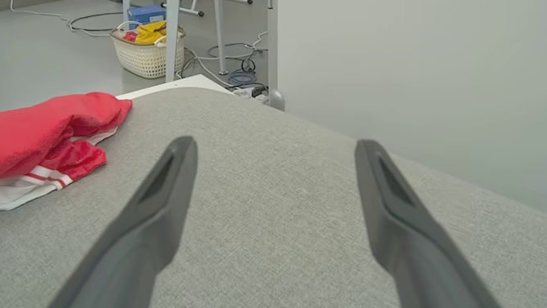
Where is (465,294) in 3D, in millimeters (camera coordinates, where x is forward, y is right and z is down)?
(68, 31, 23)

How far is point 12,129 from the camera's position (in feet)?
1.201

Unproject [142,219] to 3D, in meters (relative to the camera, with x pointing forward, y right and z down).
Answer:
(0.082, -0.027, 0.013)

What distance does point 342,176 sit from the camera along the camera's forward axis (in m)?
0.411

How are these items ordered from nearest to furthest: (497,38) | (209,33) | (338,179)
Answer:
(338,179), (497,38), (209,33)

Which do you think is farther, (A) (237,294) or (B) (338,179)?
(B) (338,179)

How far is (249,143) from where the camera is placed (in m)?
0.465

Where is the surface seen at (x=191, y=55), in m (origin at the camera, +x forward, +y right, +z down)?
(1.772, -0.372, -0.447)

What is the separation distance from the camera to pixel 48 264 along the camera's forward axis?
1.051 feet

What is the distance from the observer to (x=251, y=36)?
78.97 inches

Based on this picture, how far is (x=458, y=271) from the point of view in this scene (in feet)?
0.236

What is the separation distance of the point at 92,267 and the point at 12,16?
3.041 meters

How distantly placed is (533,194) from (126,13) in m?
1.777

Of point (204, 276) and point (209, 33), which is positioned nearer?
point (204, 276)

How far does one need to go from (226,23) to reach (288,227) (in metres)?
2.075

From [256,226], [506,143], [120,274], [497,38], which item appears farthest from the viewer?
[506,143]

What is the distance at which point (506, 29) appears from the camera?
511mm

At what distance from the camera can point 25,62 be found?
1.730 meters

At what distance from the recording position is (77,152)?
1.362ft

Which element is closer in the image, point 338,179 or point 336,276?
point 336,276

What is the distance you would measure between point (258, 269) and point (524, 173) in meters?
0.460

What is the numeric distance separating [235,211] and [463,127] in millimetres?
417

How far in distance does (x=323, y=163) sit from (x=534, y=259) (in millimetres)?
200
